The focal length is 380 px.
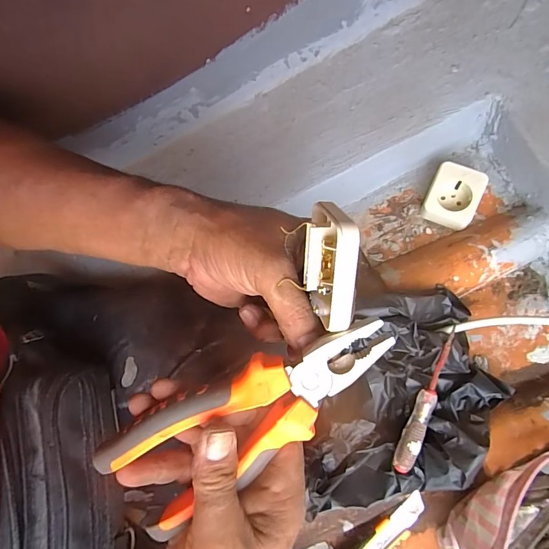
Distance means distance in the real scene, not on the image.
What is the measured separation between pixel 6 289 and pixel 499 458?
531 millimetres

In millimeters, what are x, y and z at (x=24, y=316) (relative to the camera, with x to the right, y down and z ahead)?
(-240, 40, 383)

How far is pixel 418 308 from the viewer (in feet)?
1.29

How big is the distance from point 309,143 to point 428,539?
1.505 feet

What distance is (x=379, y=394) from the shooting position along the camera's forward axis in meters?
0.42

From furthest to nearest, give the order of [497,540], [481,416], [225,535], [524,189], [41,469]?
[524,189] → [481,416] → [497,540] → [41,469] → [225,535]

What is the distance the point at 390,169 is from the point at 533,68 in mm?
173

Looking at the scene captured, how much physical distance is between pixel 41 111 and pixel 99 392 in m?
0.26

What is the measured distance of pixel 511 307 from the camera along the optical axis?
0.43m

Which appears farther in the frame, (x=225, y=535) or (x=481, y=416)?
(x=481, y=416)

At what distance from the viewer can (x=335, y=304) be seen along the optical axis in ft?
0.72

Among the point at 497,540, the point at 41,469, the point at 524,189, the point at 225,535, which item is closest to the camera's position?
the point at 225,535

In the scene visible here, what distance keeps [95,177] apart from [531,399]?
45.0cm

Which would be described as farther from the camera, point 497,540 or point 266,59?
point 266,59

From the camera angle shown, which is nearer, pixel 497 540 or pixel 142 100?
pixel 497 540

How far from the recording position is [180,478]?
0.854 feet

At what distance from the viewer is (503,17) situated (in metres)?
0.40

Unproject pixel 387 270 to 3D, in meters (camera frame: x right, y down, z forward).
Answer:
(0.131, -0.005, 0.439)

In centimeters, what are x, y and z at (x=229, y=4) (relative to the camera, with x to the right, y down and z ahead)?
(-3.8, -23.7, 33.8)

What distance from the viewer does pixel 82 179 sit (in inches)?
10.63

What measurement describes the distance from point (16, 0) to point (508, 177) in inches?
19.57

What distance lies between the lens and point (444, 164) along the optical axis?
1.447 feet

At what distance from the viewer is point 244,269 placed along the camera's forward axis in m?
0.23
